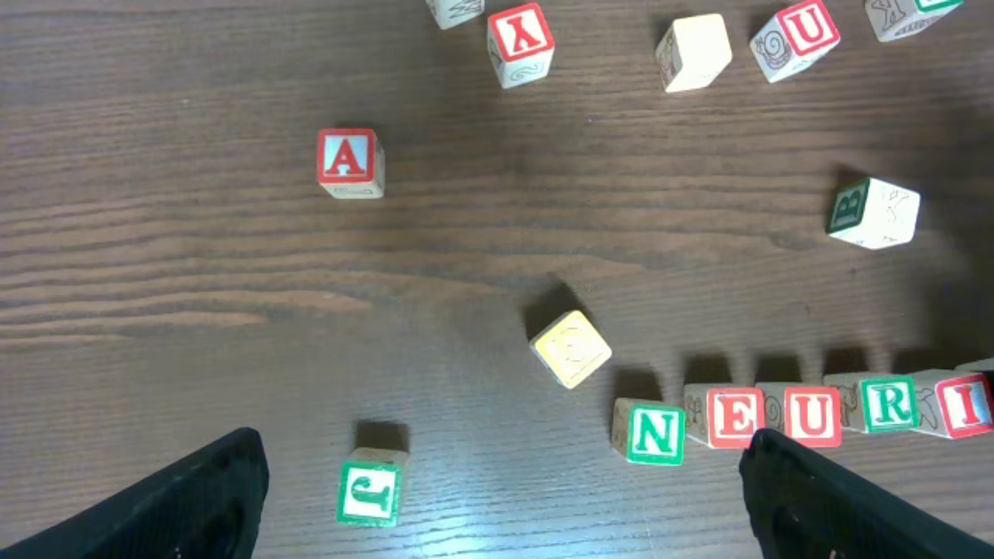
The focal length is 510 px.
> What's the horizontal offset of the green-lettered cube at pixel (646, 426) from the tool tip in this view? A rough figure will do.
Right by 8 cm
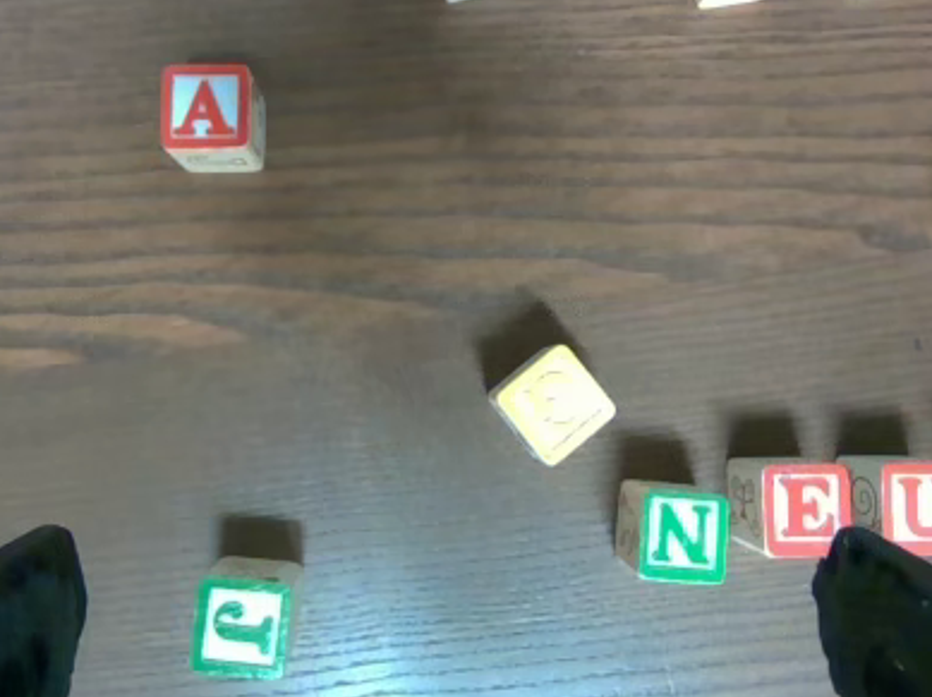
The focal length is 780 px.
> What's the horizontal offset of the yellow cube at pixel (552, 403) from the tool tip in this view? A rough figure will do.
Right by 4 cm
